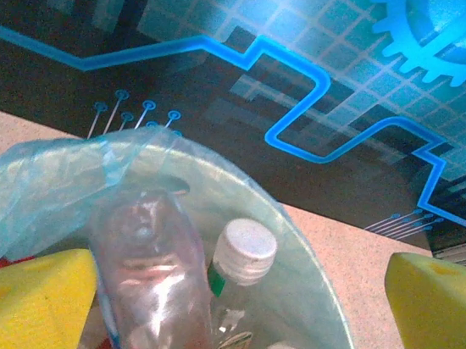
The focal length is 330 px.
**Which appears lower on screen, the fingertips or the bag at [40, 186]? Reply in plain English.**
In the image, the fingertips appear lower than the bag at [40, 186].

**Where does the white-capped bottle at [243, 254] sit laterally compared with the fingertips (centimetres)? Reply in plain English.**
The lateral shift required before the jaws line up with the white-capped bottle at [243, 254] is 0.3 cm right.

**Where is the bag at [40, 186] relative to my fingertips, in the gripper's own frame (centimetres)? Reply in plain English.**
The fingertips will meet the bag at [40, 186] after a gripper-frame move of 10.2 cm left, 2.1 cm down and 7.1 cm forward.

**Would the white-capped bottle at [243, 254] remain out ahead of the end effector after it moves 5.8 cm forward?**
Yes

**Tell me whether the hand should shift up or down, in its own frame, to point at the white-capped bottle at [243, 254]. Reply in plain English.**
For pointing at the white-capped bottle at [243, 254], the required vertical shift in gripper coordinates is down.

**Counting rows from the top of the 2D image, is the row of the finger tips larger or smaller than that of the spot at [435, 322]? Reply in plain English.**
The row number is smaller for the finger tips.

